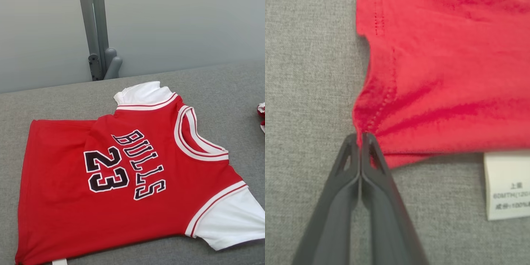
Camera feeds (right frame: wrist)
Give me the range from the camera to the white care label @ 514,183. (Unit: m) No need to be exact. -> about 0.12 m
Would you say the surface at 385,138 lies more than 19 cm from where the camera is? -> nope
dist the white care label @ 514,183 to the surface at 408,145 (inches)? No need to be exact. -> about 2 in
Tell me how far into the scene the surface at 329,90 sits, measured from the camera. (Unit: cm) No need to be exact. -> about 12 cm
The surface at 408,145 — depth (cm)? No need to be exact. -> about 11 cm
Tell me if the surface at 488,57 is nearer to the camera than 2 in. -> nope
